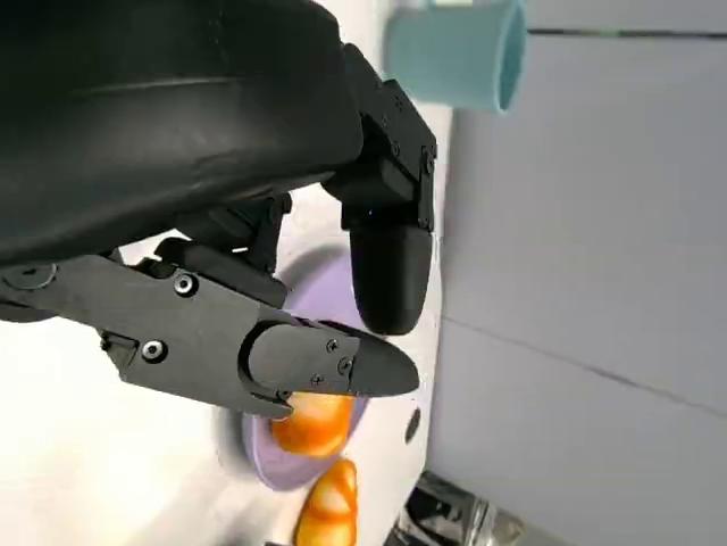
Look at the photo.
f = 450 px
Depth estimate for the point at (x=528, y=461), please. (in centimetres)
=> 67.4 centimetres
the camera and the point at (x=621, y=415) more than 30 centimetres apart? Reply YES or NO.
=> YES
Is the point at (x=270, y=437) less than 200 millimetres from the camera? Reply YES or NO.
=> NO
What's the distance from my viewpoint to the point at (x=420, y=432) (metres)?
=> 0.737 metres
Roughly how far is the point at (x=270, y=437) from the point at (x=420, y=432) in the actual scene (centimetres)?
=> 45.5 centimetres
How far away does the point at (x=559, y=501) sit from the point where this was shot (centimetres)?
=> 67.0 centimetres
